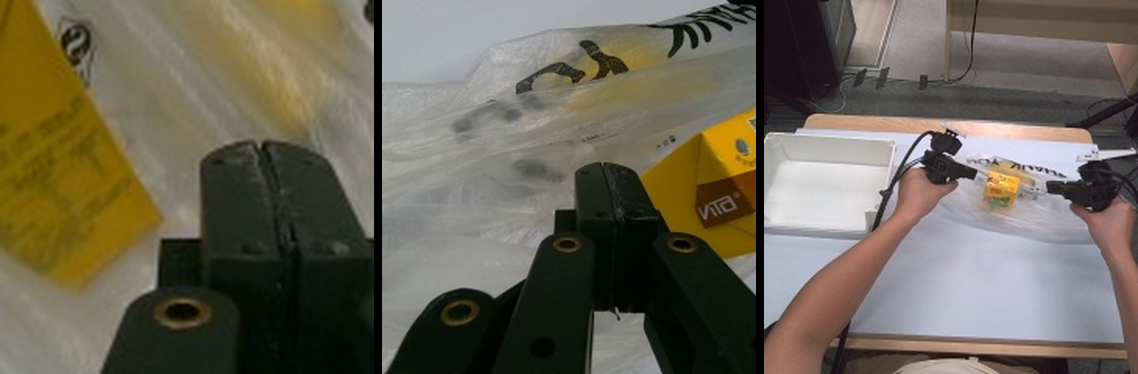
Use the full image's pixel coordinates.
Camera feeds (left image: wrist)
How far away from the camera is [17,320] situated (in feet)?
0.701

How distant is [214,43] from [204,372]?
6.60 inches

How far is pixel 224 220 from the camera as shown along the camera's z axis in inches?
3.52

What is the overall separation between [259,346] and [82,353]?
132 mm

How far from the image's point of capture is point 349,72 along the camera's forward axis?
20.5 cm

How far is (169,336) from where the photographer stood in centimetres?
7.1

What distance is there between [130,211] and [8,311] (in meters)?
0.053

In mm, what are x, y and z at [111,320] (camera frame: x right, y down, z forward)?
(-22, 39, 206)

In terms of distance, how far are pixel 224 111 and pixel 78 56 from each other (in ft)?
0.187

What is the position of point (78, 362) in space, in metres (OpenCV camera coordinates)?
(-0.031, 0.051, 0.203)

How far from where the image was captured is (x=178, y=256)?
0.094 m

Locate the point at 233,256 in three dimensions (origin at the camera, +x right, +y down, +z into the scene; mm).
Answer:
(6, 8, 82)

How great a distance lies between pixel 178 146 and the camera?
21.5 centimetres

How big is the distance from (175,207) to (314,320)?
0.131 meters

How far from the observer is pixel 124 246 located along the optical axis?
0.207 m

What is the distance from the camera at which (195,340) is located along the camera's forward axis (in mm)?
71

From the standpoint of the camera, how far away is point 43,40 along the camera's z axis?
14.0cm
